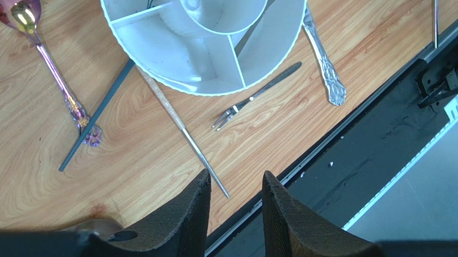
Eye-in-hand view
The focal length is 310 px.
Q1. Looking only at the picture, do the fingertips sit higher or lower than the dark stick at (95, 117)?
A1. In the picture, the fingertips appear lower than the dark stick at (95, 117).

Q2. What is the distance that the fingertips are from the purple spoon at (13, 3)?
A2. Distance is 0.237 m.

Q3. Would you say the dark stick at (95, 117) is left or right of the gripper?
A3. Left, as far as I can tell.

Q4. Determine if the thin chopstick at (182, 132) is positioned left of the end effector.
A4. Yes.

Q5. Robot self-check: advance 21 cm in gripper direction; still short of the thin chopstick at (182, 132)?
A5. No.

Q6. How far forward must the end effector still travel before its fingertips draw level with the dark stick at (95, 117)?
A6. Around 0.118 m to go.

